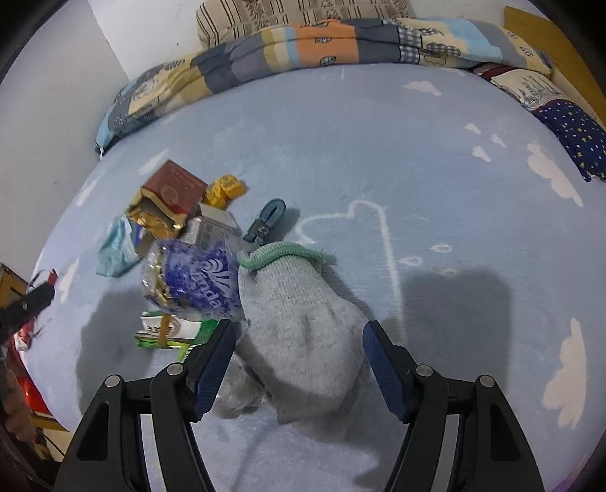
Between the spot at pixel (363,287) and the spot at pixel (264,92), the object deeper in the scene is the spot at pixel (264,92).
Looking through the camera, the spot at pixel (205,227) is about 17.7 centimeters away.
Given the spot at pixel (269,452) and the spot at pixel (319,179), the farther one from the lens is the spot at pixel (319,179).
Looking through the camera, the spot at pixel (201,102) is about 54.1 centimeters away.
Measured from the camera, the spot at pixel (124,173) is 41.1 centimeters away.
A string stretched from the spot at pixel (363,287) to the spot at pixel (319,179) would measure 12.0 centimeters.
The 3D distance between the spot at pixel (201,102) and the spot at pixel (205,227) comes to 62.3 centimeters.
